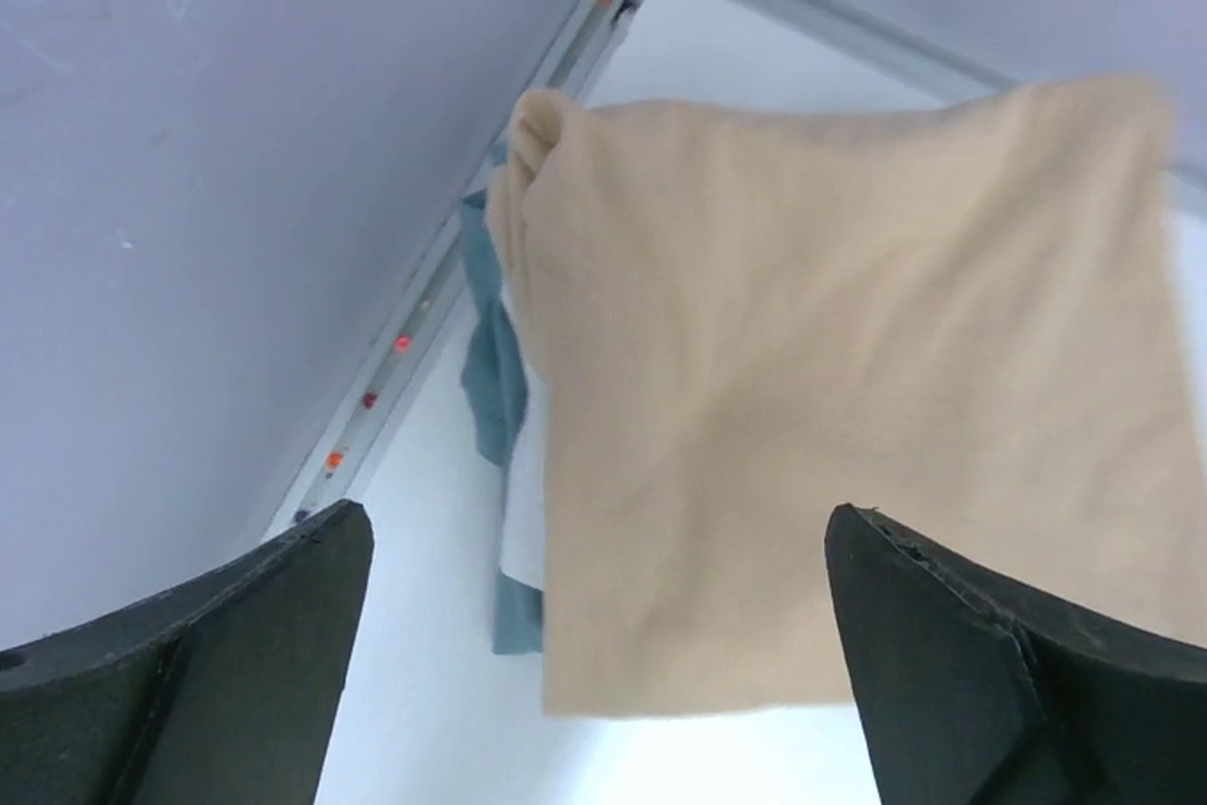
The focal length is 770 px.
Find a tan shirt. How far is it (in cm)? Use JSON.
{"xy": [867, 392], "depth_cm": 27.6}
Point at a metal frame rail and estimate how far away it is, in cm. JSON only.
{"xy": [451, 268], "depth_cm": 42.3}
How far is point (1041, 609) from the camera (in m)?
0.092
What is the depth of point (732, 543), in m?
0.264
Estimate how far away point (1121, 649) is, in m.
0.075
